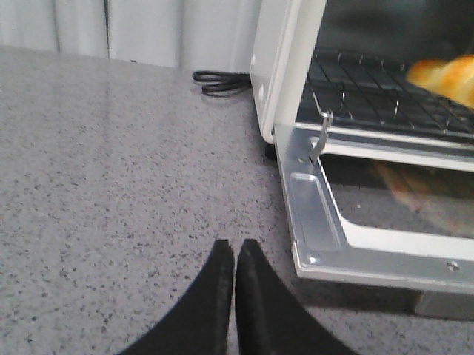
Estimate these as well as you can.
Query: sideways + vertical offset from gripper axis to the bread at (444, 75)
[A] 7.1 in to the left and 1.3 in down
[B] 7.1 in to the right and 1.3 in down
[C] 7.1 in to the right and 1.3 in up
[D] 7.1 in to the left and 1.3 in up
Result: [C]
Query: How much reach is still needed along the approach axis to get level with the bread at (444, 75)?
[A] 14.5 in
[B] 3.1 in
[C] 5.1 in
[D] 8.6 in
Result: [D]
